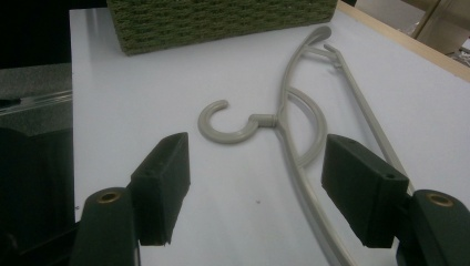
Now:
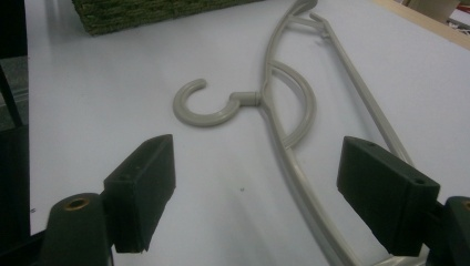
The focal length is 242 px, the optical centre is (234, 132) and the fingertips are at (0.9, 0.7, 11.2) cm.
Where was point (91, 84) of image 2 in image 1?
[126, 99]
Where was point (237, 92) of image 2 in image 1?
[256, 114]
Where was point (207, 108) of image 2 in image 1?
[229, 126]
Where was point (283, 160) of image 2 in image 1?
[296, 179]
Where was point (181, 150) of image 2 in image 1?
[204, 163]
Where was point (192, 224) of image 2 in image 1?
[213, 231]
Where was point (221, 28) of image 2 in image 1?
[242, 53]
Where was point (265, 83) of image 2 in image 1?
[281, 107]
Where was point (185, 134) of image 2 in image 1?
[208, 149]
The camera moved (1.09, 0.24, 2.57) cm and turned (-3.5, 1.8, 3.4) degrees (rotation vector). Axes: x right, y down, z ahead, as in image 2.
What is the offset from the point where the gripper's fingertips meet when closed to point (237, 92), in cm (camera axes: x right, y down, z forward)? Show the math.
Same point in image 1: (256, 114)
Lens distortion: small
Corrected for the turn = (256, 114) rotated by (3.5, -1.8, -3.4) degrees = (247, 98)
Parallax in x = 247 − 237 = 10 px
Pixels from centre = 247 − 234 = 13 px
Depth = (focal length × move right − pixels from centre × move ahead) / parallax = (242 × 1.09 − 13 × 2.57) / 10 = (263.78 − 33.41) / 10 = 230.37 / 10 = 23.0 cm
Right of the camera = (x − centre x) × depth / focal length = (237 − 234) × 23.0 / 242 = 0.3 cm
Down from the camera = (y − centre y) × depth / focal length = (92 − 132) × 23.0 / 242 = -3.8 cm
From the fingertips = (right, down, depth) − fingertips = (0.3, -3.8, 23.0) − (0.9, 0.7, 11.2) = (-0.6, -4.5, 11.8) cm
Between the fingers? no
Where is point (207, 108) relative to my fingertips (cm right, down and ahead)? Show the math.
Same point in image 1: (229, 126)
Lens distortion: small, but the parallax is too slight for a reliable depth
Depth ≈ 23.5 cm
Right of the camera = (x − centre x) × depth / focal length = (207 − 234) × 23.5 / 242 = -2.6 cm
Down from the camera = (y − centre y) × depth / focal length = (108 − 132) × 23.5 / 242 = -2.3 cm
From the fingertips = (right, down, depth) − fingertips = (-2.6, -2.3, 23.5) − (0.9, 0.7, 11.2) = (-3.5, -3.0, 12.3) cm
Between the fingers? no
